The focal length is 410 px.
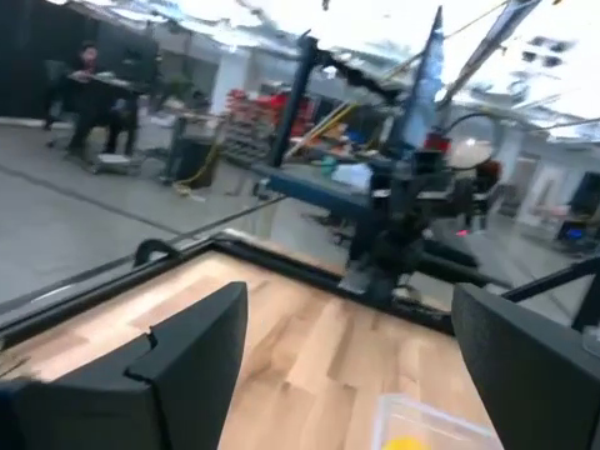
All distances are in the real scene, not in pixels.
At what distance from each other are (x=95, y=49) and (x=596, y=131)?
19.199 feet

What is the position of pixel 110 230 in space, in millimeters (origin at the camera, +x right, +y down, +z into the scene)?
(-1540, 47, 3344)

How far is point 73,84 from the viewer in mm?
4979

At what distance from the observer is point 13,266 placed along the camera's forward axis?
8.221 feet

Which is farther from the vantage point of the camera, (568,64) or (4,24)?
(4,24)

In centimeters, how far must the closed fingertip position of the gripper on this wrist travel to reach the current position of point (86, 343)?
49.2

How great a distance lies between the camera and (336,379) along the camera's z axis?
21.71 inches

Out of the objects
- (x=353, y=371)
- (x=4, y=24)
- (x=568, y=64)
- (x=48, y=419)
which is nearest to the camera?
(x=48, y=419)

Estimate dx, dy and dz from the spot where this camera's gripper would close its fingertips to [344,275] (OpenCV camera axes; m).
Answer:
(0.083, 0.090, 0.768)

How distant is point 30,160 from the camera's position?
4.526 metres

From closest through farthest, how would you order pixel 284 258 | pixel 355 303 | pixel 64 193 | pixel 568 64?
pixel 355 303, pixel 284 258, pixel 64 193, pixel 568 64

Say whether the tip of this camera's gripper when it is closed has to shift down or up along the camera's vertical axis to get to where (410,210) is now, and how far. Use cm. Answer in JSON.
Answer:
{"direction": "up", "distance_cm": 4.4}

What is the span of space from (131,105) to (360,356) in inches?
203.37

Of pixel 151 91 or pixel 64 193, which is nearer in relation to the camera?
pixel 64 193

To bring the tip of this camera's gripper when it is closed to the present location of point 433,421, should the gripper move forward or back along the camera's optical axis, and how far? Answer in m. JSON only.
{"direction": "forward", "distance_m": 0.374}

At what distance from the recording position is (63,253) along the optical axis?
2.821 m

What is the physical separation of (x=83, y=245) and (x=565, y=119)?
490.0 centimetres

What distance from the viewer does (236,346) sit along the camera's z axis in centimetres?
9.6

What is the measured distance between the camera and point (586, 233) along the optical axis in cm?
423.8

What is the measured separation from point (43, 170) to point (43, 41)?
6.358 feet

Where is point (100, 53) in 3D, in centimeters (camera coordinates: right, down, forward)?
(-242.5, -209.3, 500.4)

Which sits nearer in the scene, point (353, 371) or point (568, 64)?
point (353, 371)

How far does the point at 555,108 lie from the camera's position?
4.422 meters

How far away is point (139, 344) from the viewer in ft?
0.234

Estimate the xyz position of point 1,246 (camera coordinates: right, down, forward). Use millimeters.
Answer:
(-1946, 144, 2691)

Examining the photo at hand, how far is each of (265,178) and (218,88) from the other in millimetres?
4575

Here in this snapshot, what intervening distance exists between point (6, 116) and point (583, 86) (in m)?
6.753
